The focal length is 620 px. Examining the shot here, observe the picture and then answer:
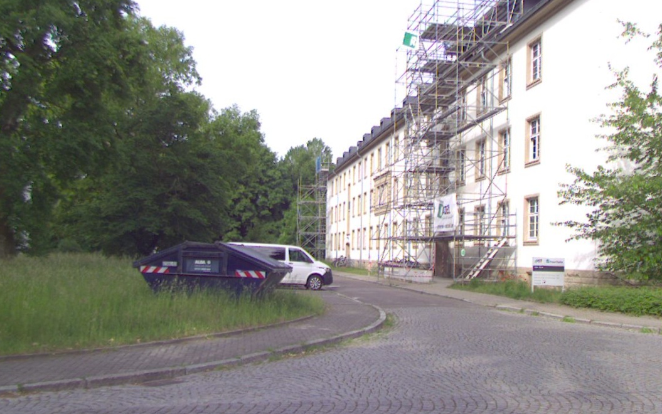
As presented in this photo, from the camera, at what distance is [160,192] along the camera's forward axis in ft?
145

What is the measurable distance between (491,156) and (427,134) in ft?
20.3

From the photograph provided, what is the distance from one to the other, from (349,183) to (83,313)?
6373 cm

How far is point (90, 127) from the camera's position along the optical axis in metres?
28.1

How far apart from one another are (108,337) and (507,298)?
1568 centimetres

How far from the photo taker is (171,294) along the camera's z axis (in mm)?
12594

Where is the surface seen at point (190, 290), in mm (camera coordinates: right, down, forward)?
(-2930, 1676, 12888)

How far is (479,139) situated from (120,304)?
26.6 m

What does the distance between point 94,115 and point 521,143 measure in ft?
64.4

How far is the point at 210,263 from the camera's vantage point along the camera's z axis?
46.7 ft

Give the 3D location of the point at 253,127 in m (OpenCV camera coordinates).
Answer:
(-7.05, -6.89, 57.15)

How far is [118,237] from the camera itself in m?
45.9

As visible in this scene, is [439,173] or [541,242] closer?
[541,242]

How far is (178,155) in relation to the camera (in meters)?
41.6

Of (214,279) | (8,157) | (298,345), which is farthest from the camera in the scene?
(8,157)

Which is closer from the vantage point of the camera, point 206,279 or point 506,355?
point 506,355

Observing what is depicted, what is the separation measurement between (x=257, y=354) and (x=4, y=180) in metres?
20.8

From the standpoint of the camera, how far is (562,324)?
564 inches

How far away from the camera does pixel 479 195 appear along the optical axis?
1368 inches

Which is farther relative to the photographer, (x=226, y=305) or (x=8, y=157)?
(x=8, y=157)

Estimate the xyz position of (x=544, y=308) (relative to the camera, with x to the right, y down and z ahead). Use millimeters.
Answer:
(6336, 2924, 18452)

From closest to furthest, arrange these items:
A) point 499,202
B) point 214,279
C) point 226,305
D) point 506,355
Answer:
point 506,355, point 226,305, point 214,279, point 499,202

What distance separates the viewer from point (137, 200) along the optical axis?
42.1 metres
